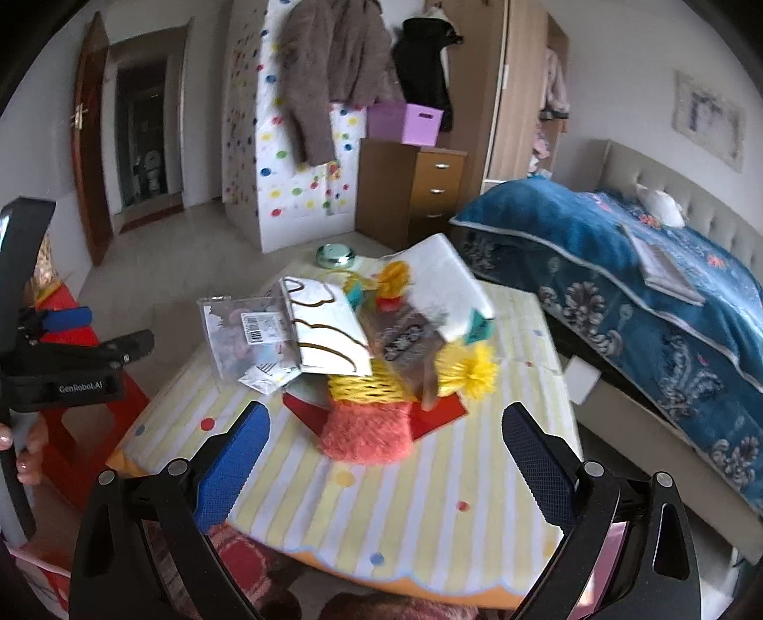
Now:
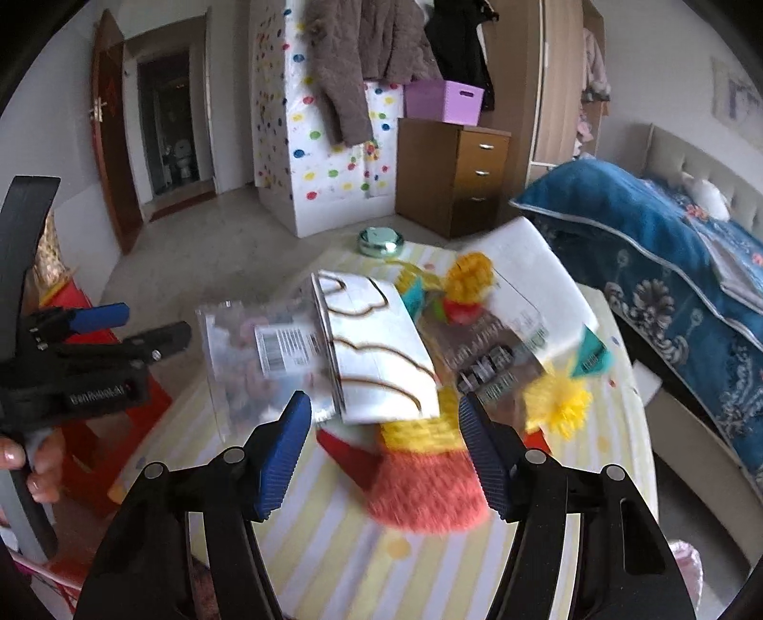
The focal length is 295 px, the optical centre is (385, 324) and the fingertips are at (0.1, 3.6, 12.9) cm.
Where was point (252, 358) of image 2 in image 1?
[239, 334]
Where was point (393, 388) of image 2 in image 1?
[336, 353]
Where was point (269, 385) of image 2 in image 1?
[251, 350]
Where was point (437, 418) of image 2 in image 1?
[369, 378]
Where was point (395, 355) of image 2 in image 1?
[338, 332]
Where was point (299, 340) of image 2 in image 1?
[272, 322]
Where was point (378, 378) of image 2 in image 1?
[326, 346]
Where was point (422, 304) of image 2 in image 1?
[361, 300]
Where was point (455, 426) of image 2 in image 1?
[383, 385]
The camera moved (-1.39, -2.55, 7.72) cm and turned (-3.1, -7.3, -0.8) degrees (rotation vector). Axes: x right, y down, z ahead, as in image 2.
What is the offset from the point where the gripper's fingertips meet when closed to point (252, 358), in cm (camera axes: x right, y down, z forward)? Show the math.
Same point in image 1: (239, 334)
Lens distortion: small
With the camera's turn undone = (239, 334) rotated by (3.1, 7.3, 0.8) degrees = (283, 316)
Disparity in y = 316 - 358 = -42 px
Pixels from centre = 316 - 324 = -8 px
Depth = (focal length × move down - pixels from centre × move ahead) / disparity = (295 × (-2.55) - (-8) × 7.72) / (-42) = (-752.25 - (-61.76)) / (-42) = -690.49 / (-42) = 16.4 cm
Right of the camera ≈ -8.0 cm
Down from the camera ≈ 2.0 cm
Offset = (right, down, depth) - fingertips = (-8.0, 2.0, 16.4) - (0.1, 3.6, 12.9) = (-8.1, -1.6, 3.5) cm
If I closed now, would that point be between the fingertips? no
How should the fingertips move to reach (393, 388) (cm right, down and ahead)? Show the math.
Same point in image 1: (336, 353)
Lens distortion: small
With the camera's turn undone = (336, 353) rotated by (3.1, 7.3, 0.8) degrees = (374, 336)
Disparity in y = 336 - 388 = -52 px
Pixels from centre = 336 - 324 = 12 px
Depth = (focal length × move down - pixels from centre × move ahead) / disparity = (295 × (-2.55) - 12 × 7.72) / (-52) = (-752.25 - 92.64) / (-52) = -844.89 / (-52) = 16.2 cm
Right of the camera = (x - centre x) × depth / focal length = (393 - 385) × 16.2 / 295 = 0.4 cm
Down from the camera = (y - centre y) × depth / focal length = (388 - 324) × 16.2 / 295 = 3.5 cm
Offset = (right, down, depth) - fingertips = (0.4, 3.5, 16.2) - (0.1, 3.6, 12.9) = (0.3, -0.1, 3.3) cm
If I closed now, would that point be between the fingertips? no
